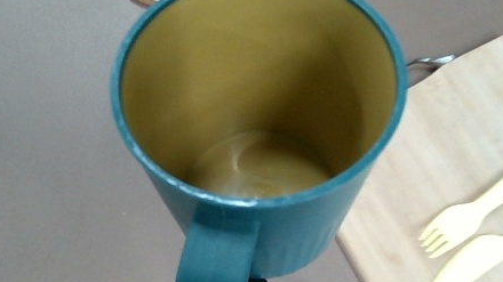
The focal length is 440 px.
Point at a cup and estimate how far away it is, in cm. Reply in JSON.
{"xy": [258, 87], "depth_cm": 18.3}
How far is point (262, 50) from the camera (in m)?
0.165
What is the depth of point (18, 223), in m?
0.355
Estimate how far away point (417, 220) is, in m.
0.351
